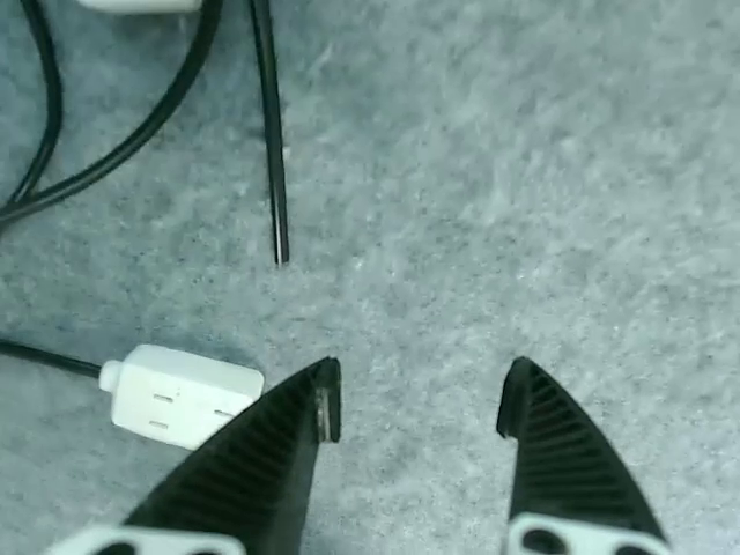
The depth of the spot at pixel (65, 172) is 17.0 centimetres.
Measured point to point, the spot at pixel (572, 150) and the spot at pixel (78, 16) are 15.6 centimetres apart.
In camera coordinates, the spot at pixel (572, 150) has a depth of 16.9 centimetres.
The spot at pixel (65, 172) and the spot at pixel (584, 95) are 16.7 centimetres apart.
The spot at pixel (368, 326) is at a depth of 19.2 centimetres.
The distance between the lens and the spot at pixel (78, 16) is 15.3 centimetres.
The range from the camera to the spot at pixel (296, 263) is 18.2 centimetres.
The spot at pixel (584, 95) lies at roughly 16.3 centimetres from the camera.
